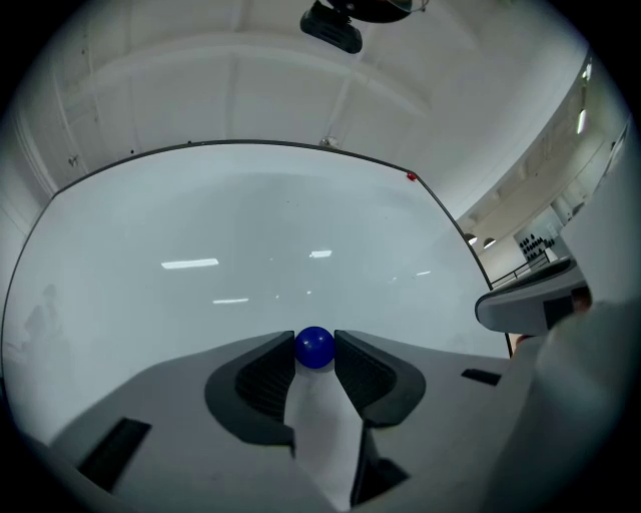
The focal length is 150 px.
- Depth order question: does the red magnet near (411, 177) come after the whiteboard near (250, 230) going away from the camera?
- yes
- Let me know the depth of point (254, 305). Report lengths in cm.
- It's about 11 cm away.
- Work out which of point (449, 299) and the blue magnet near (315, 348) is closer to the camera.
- Pretty sure it's the blue magnet near (315, 348).
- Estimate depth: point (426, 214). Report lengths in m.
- Maybe 0.26 m.
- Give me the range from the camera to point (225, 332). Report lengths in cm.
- Approximately 9 cm.
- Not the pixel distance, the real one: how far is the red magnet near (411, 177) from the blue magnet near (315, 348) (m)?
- The distance is about 0.43 m.
